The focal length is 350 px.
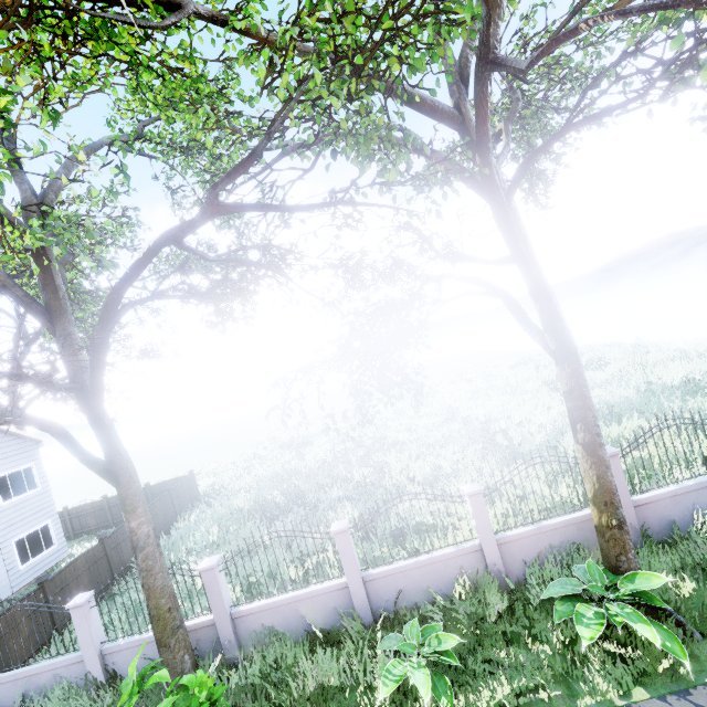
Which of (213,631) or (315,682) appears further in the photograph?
(213,631)

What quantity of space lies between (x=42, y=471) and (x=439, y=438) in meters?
21.3

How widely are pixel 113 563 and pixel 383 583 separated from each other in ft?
38.6

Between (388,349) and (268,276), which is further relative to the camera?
(268,276)

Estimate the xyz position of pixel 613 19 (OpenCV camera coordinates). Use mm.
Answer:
(1817, -2334, 2469)

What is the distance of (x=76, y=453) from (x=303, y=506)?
9911 mm

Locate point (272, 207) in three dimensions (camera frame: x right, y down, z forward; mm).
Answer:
(-1209, -2180, 5266)

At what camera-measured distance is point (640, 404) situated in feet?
53.8

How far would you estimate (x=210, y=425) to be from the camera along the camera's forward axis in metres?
75.9

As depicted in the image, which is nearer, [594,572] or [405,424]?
[594,572]

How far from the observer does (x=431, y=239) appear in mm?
5156

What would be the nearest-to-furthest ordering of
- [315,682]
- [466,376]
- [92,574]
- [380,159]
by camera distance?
1. [380,159]
2. [315,682]
3. [92,574]
4. [466,376]

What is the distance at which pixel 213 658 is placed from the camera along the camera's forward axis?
8562 millimetres

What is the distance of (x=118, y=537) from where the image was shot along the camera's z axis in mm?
14523

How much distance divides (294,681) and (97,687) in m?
5.03

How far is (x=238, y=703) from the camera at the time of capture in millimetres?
6980

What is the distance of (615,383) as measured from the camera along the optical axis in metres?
20.7

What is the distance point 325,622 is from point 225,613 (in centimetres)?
238

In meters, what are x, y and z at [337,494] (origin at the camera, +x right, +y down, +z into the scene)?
(-0.69, 6.08, 15.26)

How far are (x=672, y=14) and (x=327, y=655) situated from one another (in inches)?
473

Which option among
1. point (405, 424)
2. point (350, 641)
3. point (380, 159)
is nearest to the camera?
point (380, 159)

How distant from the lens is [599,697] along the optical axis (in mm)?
5645

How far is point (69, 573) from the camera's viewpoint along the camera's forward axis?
39.5 feet
